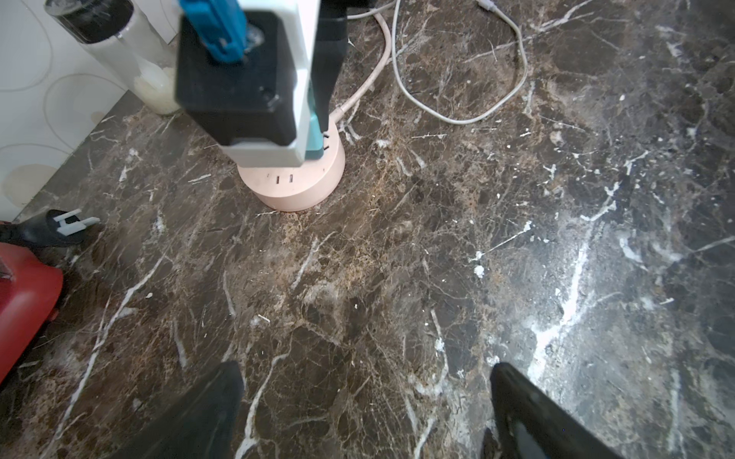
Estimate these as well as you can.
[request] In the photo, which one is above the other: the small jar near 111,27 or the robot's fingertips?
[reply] The small jar near 111,27.
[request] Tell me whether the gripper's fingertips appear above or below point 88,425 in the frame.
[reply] Above.
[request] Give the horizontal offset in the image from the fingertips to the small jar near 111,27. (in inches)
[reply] Left 9.3 inches.
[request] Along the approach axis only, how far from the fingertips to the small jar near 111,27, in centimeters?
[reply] Around 23.2 centimeters.
